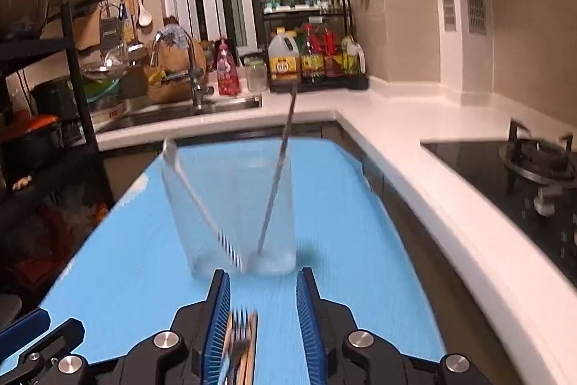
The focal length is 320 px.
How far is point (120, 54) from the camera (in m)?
1.310
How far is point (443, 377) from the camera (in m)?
0.060
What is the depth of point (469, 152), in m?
0.532
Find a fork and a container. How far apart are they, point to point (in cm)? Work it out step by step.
Fork: at (229, 383), depth ≈ 25.6 cm
Container: at (231, 215), depth ≈ 36.9 cm
Difference across the image ≈ 14.7 cm
Depth difference = 36.9 − 25.6 = 11.3 cm
Total distance = √(difference across the image² + depth difference²) = √(14.7² + 11.3²) = 18.5 cm
